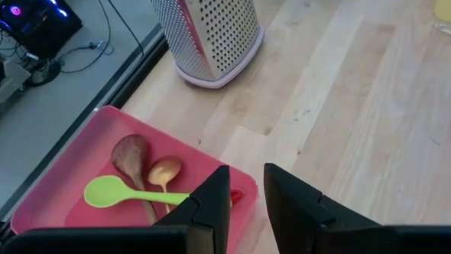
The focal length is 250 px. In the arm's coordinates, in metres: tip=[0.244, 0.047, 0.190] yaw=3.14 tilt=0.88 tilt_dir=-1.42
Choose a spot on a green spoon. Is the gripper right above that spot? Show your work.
Green spoon: at (108, 191)
Where the gripper would land: (263, 234)
Offset right in the image ≈ -0.206 m
Offset up in the image ≈ 0.058 m
Image right, in the arm's axes = (cos(yaw), sin(yaw)) = (cos(3.14), sin(3.14)) = (-1.000, 0.002)
Image up, in the arm's axes = (-sin(yaw), cos(yaw)) = (-0.002, -1.000)
Move = offset right × image right + offset up × image up = -0.206 × (-1.000, 0.002) + 0.058 × (-0.002, -1.000) = (0.206, -0.058) m
Goal = tip + move = (0.244, 0.047) + (0.206, -0.058) = (0.450, -0.011) m
Length of the move = √(0.206² + (-0.058)²) = 0.214 m
Lined up (within 0.02 m)? 0.214 ≥ 0.02, so no
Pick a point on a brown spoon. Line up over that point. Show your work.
Brown spoon: at (166, 169)
Where the gripper would land: (263, 234)
Offset right in the image ≈ -0.125 m
Offset up in the image ≈ 0.085 m
Image right, in the arm's axes = (cos(yaw), sin(yaw)) = (cos(3.14), sin(3.14)) = (-1.000, 0.002)
Image up, in the arm's axes = (-sin(yaw), cos(yaw)) = (-0.002, -1.000)
Move = offset right × image right + offset up × image up = -0.125 × (-1.000, 0.002) + 0.085 × (-0.002, -1.000) = (0.125, -0.085) m
Goal = tip + move = (0.244, 0.047) + (0.125, -0.085) = (0.369, -0.038) m
Length of the move = √(0.125² + (-0.085)²) = 0.151 m
Lined up to begin with (within 0.02 m)? 0.151 ≥ 0.02, so no
